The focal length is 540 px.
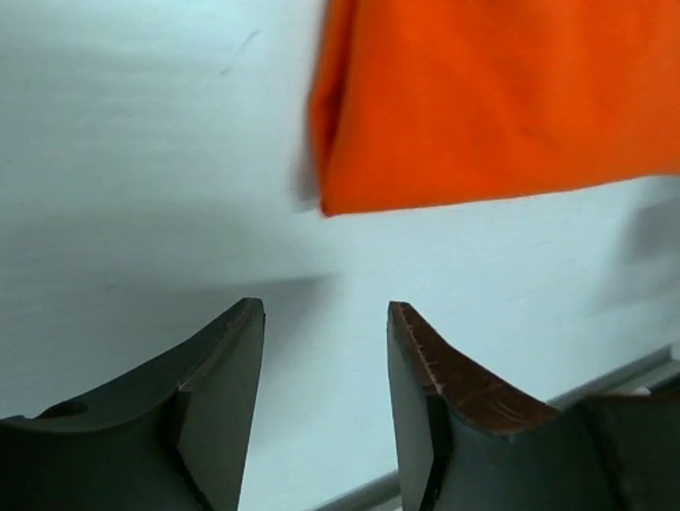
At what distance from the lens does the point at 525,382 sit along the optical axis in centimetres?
29.4

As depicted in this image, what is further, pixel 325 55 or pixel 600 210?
pixel 600 210

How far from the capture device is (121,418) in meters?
0.071

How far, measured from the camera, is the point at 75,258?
123 millimetres

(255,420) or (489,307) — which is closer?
(255,420)

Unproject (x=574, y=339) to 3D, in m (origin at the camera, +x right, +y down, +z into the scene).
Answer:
(0.132, 0.047, 0.302)

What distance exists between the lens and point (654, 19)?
17.2cm

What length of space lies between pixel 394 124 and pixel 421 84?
12mm

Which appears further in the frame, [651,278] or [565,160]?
[651,278]

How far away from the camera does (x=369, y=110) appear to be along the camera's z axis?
130 millimetres

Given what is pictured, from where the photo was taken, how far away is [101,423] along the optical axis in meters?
0.067

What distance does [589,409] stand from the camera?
0.111ft

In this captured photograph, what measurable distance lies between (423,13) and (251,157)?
0.177 feet

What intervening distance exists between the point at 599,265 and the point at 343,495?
169 mm

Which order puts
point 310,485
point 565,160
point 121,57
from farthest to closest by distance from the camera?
point 310,485
point 565,160
point 121,57

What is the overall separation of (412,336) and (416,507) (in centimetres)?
3.8

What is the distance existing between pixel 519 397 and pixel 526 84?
100mm

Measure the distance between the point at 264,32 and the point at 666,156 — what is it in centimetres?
18.1

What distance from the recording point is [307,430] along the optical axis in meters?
0.205

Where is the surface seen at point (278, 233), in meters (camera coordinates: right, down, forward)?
(-0.017, -0.006, 0.151)

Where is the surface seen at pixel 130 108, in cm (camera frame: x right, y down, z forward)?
(-4.4, -3.1, 11.3)

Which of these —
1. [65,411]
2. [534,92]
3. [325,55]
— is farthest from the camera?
[534,92]

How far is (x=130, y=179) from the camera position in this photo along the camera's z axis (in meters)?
0.120
